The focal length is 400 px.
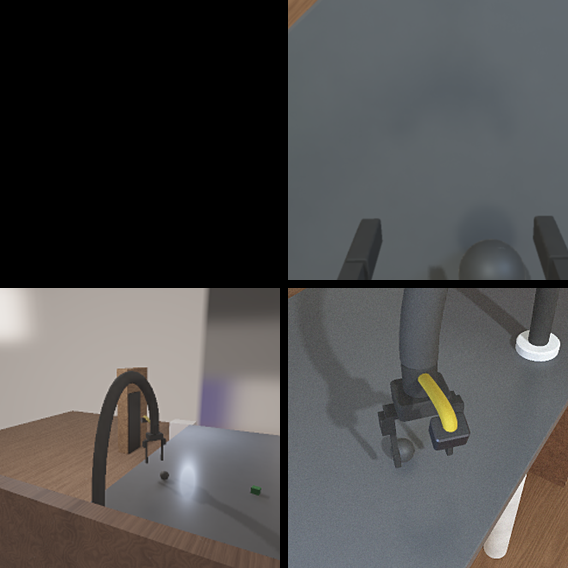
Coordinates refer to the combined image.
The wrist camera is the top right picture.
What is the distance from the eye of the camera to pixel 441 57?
0.216 m

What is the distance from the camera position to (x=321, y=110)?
231mm

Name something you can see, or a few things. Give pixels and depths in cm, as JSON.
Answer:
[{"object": "ball", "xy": [492, 275], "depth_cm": 22.2}]

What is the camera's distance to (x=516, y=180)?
24.0 centimetres

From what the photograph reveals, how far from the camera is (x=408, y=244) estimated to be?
26.0 centimetres

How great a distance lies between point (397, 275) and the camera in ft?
0.884

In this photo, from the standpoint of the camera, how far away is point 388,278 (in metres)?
0.271
